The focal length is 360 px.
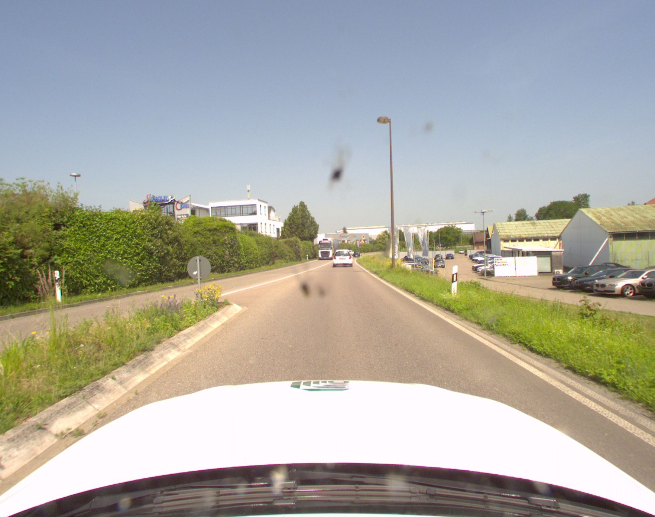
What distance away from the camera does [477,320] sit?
7.27 meters

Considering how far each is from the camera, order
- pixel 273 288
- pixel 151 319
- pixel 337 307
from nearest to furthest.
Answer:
pixel 151 319 → pixel 337 307 → pixel 273 288

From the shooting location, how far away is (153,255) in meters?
16.6

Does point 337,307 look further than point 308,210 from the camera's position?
No

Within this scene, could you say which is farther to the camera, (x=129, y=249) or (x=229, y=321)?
(x=129, y=249)

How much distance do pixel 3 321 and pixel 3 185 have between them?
6.18 meters

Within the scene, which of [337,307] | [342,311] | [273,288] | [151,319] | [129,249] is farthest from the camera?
[129,249]

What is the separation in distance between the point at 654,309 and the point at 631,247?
27.6 meters

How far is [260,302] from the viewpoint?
10.2 meters

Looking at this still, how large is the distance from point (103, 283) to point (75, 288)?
115 centimetres

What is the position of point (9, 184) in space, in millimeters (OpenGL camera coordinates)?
(-11900, 2739, -12940)

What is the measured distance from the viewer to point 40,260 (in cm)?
1137

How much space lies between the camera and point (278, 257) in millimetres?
42765

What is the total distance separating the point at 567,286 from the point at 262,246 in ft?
81.6

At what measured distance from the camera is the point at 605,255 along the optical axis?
1573 inches

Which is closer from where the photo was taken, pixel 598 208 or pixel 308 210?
pixel 598 208

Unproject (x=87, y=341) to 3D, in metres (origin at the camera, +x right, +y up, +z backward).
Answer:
(-3.44, -1.17, -5.07)

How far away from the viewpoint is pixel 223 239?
2348cm

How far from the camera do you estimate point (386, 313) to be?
8.50 m

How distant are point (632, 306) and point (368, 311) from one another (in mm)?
15230

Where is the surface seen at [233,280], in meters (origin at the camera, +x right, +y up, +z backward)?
(-5.47, -1.23, -20.56)

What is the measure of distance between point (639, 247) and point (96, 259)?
4663cm

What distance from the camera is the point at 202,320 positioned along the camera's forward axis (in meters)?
7.06
